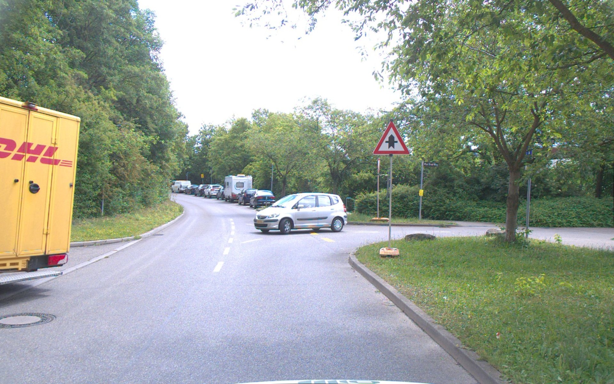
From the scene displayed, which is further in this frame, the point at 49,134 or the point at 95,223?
the point at 95,223

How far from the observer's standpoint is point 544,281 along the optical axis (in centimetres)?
803

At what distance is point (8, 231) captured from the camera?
6.85m

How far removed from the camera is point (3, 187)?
670 centimetres

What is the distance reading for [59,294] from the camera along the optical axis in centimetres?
785

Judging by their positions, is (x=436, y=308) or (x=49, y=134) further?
(x=49, y=134)

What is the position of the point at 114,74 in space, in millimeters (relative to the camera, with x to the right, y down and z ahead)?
(-9119, -5043, 23859)

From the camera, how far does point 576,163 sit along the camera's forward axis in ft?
34.8

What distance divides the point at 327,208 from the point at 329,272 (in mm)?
10508

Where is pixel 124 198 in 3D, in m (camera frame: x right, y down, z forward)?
(-8.55, 0.41, 23.52)

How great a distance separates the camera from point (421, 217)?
25159 millimetres

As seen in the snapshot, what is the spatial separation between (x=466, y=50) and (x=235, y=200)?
5049 centimetres

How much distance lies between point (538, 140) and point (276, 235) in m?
9.29

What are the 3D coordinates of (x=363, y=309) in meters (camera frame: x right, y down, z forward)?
(0.70, 1.55, 7.00)

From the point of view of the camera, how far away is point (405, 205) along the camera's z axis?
29.3 meters

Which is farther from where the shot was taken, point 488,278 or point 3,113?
point 488,278

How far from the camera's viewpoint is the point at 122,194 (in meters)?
23.0

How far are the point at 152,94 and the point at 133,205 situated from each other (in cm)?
617

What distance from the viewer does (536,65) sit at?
637 cm

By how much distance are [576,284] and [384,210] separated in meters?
22.4

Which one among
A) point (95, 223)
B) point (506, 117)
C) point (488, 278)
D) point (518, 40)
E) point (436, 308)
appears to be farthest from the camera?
point (95, 223)

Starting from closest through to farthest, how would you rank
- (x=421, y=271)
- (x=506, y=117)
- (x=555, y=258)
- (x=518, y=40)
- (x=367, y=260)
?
(x=518, y=40), (x=421, y=271), (x=367, y=260), (x=555, y=258), (x=506, y=117)

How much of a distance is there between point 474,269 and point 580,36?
5.08 metres
